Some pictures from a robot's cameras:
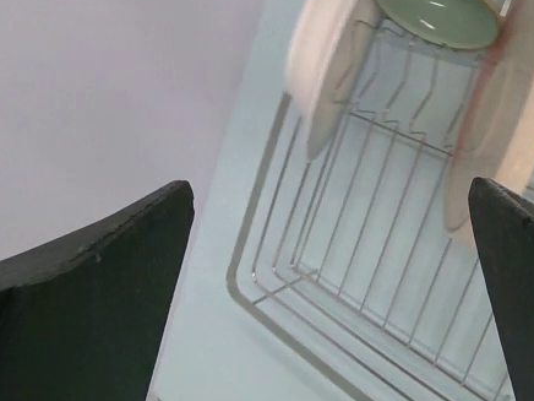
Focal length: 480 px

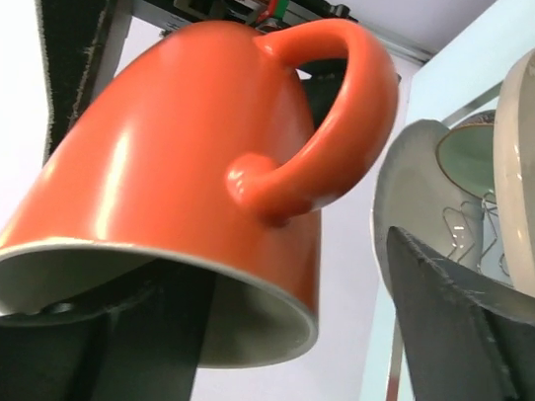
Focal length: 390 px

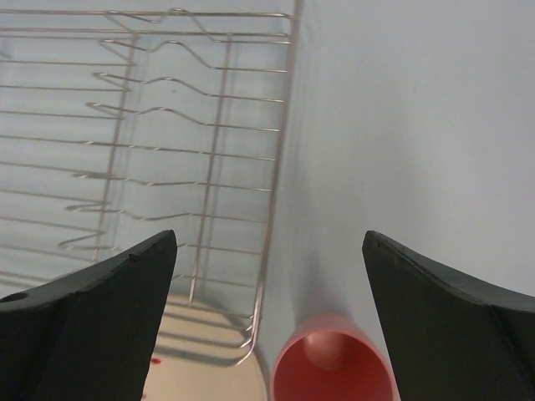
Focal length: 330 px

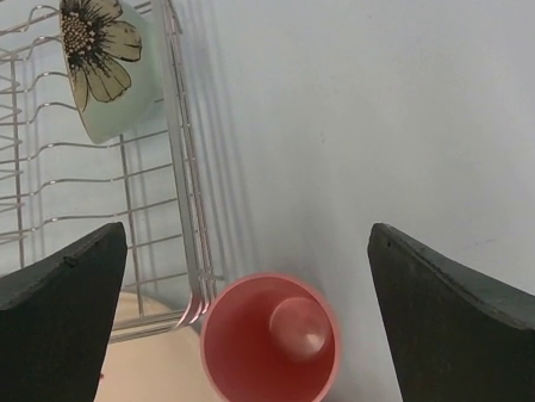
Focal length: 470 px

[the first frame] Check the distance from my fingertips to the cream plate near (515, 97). Distance is 17.1 cm.
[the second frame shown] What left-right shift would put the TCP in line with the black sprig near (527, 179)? About 12.3 cm to the right.
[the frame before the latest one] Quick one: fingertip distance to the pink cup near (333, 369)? I estimate 20.8 cm.
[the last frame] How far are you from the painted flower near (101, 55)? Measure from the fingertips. The gap is 20.5 cm.
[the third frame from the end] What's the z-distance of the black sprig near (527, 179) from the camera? Estimated at 21.0 cm.
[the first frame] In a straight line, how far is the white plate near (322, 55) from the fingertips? Close to 20.2 cm.
